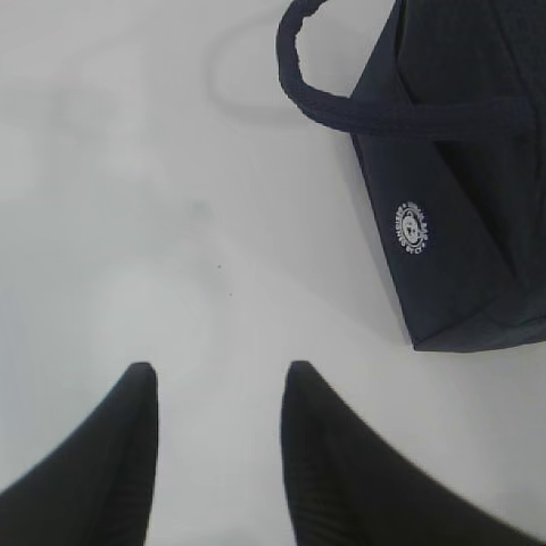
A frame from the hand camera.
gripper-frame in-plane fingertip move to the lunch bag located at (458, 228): 5 inches right, 1 inch down.
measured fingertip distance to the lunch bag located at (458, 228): 9 inches.
